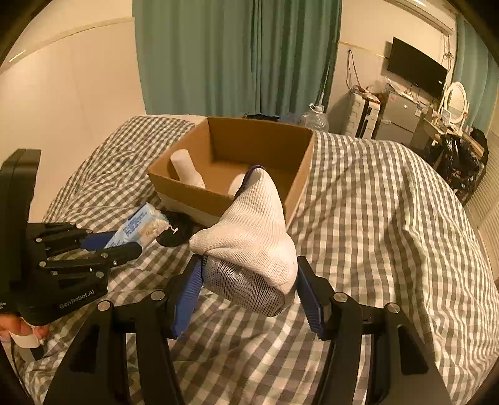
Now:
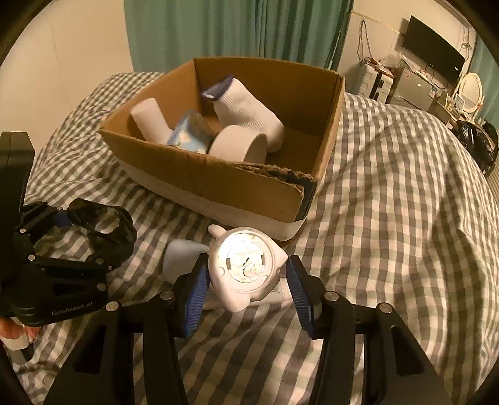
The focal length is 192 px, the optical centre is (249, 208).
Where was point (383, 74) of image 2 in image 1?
[370, 101]
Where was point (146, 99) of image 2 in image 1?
[180, 150]
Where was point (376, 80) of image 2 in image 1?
[364, 108]
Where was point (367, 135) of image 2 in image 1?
[337, 170]
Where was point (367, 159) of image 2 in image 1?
[335, 189]
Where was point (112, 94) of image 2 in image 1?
[135, 136]
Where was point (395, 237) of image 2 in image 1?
[351, 239]
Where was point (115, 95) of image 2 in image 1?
[138, 137]
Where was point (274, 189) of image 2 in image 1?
hidden
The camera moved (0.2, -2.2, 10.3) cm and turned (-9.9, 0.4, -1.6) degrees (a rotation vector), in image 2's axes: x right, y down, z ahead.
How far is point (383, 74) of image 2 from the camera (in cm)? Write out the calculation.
Match in image 1: (370, 101)
Lens distortion: too large to triangulate
Depth ≈ 97.2 cm
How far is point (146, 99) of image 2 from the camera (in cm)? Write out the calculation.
Match in image 1: (180, 150)
Lens distortion: too large to triangulate
Depth ≈ 17.2 cm
